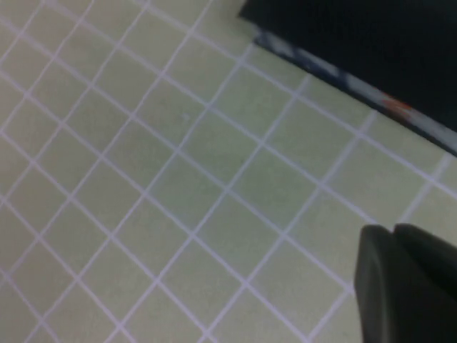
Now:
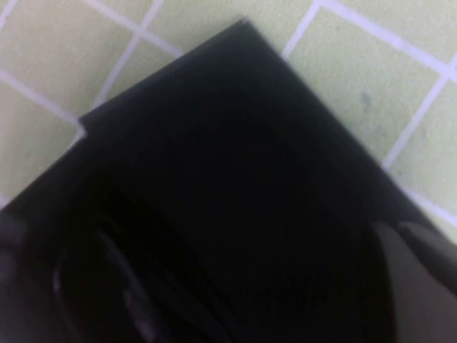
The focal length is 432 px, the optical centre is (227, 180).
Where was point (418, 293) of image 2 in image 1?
on the gripper
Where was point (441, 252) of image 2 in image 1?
on the gripper
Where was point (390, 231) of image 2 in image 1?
on the gripper
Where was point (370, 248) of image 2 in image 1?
on the gripper
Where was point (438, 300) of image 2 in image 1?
on the gripper
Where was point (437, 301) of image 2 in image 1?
on the gripper
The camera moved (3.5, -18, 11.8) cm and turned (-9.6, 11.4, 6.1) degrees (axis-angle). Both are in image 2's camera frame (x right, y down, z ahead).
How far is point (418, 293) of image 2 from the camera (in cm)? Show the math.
In image 1: it moves with the camera, so can't triangulate
Depth by eye ≈ 8.2 cm
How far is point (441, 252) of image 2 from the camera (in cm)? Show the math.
In image 1: it moves with the camera, so can't triangulate
Depth by eye ≈ 9.9 cm
